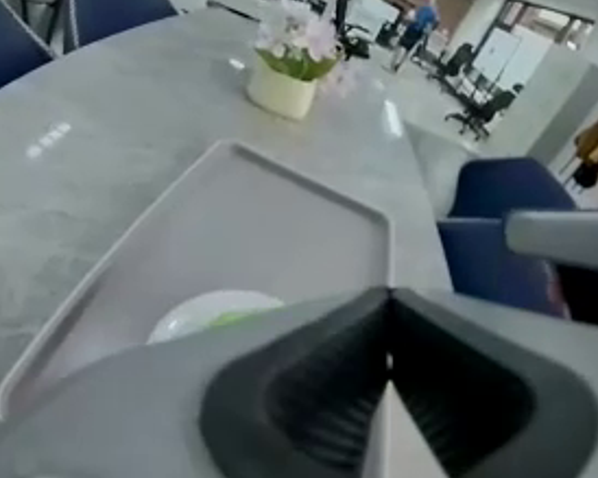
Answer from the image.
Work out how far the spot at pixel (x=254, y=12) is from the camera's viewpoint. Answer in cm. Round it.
247 cm or so.
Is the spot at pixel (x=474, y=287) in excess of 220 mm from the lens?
yes
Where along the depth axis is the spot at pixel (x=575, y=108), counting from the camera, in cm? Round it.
Somewhere near 274 cm.
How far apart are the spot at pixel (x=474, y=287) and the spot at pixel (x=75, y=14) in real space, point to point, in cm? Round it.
I'd say 91 cm.
